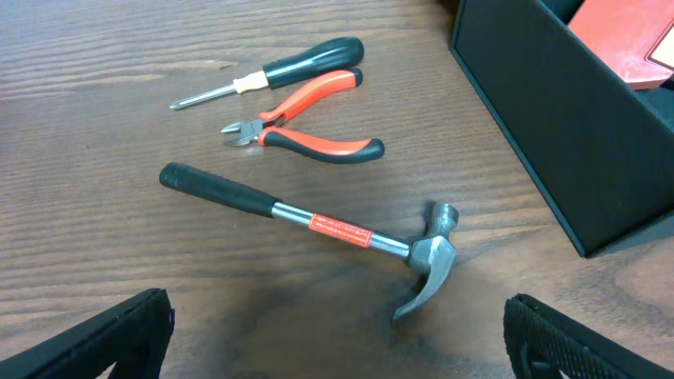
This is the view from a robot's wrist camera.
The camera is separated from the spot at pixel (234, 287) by 186 mm.
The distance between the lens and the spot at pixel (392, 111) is 241 mm.
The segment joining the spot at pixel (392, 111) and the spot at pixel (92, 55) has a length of 269 mm.
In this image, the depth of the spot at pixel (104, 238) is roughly 207 mm.
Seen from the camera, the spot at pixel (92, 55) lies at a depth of 298 mm.
